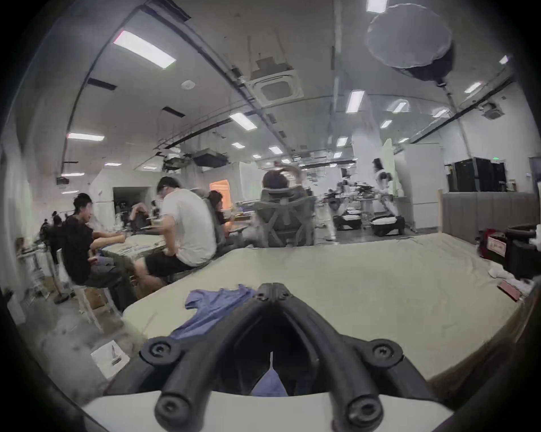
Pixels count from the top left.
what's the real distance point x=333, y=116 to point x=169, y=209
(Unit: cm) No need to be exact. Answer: 679 cm
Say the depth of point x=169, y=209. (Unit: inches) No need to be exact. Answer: 40 in
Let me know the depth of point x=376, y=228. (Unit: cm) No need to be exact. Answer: 271 cm
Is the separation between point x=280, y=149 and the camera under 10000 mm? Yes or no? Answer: yes
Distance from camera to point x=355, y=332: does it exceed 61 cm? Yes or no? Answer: no
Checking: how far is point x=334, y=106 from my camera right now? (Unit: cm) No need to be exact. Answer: 462 cm
